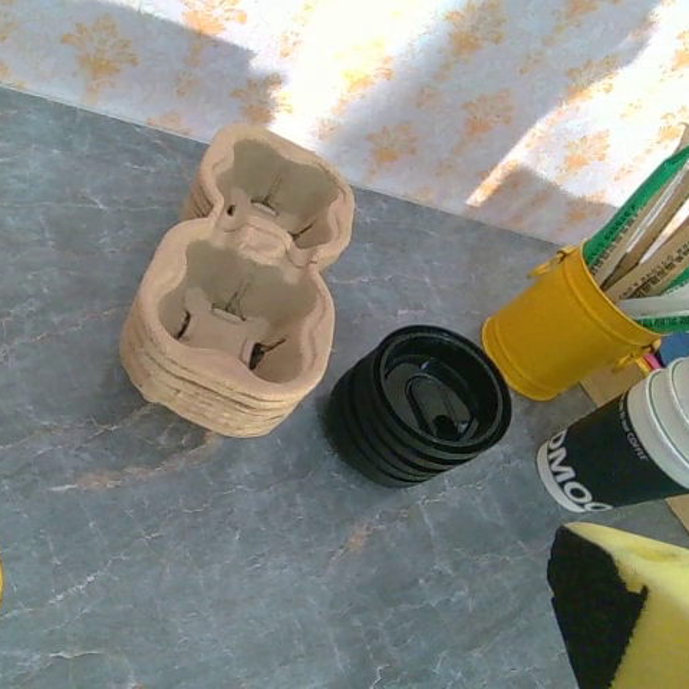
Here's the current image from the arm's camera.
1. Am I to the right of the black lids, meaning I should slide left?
no
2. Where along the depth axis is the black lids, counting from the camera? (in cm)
35
